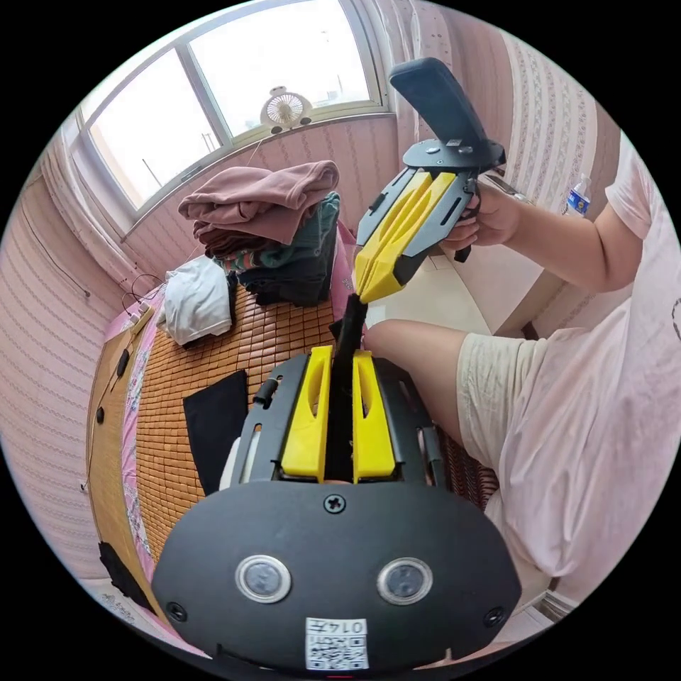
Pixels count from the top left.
Input: Estimate how far from the lens the spot at (215, 400) is. A rough figure will do. Write numbers in words.
Output: fifty-one centimetres
Input: How far is the spot at (209, 365) from me, looking through this camera? A rough figure will do. Write numbers in words.
Output: fifty-seven centimetres
Input: How much farther into the scene does the spot at (283, 301) lie than the spot at (219, 235)? A rough figure will do. Write numbers in words.
Output: twenty-two centimetres
Input: Depth to the spot at (262, 182), please. A rough figure will do. Write numbers in words.
Output: thirty centimetres
